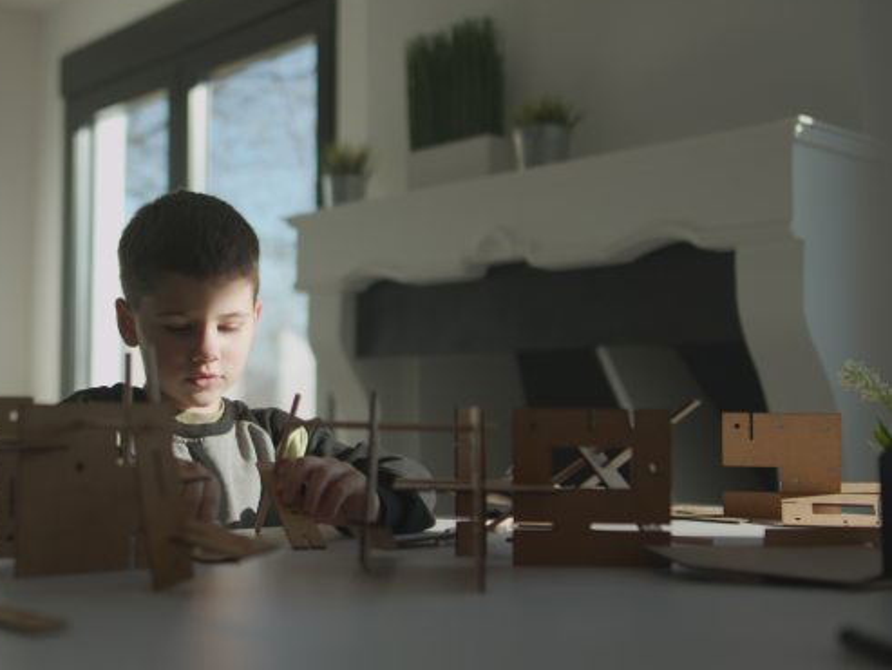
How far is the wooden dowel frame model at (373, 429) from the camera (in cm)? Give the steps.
Endpoints: (478, 407), (478, 591)
Real span ≈ 11.6 cm
Span in the image = 591 - 407 = 184 px
Focal length ≈ 1200 px
Depth = focal length × real span / span in the image = 1200 × 11.6 / 184 = 75.7 cm
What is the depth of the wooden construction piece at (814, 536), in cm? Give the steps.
Endpoints: (763, 537), (879, 536)
Real span ≈ 8.4 cm
Span in the image = √((879 - 763)² + (537 - 536)²) = 116 px
Depth = focal length × real span / span in the image = 1200 × 8.4 / 116 = 86.9 cm
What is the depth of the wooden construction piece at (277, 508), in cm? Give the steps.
Endpoints: (260, 464), (314, 549)
Real span ≈ 7.4 cm
Span in the image = √((314 - 260)² + (549 - 464)²) = 101 px
Depth = focal length × real span / span in the image = 1200 × 7.4 / 101 = 87.9 cm
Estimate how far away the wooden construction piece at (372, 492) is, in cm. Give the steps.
Endpoints: (371, 391), (369, 569)
Real span ≈ 11.1 cm
Span in the image = √((371 - 369)² + (569 - 391)²) = 178 px
Depth = focal length × real span / span in the image = 1200 × 11.1 / 178 = 74.8 cm
